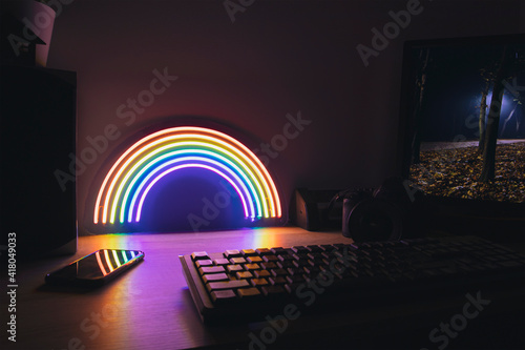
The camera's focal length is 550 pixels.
What is the longest measurement of the keyboard key at (227,285)?
Maybe 4 centimeters.

Depth check: which is nearer the camera, the keyboard key at (227,285) or the camera?
The closer one is the keyboard key.

Now find how far the smartphone at (96,268) is from the keyboard key at (227,285).
Straight line: 17 centimeters.

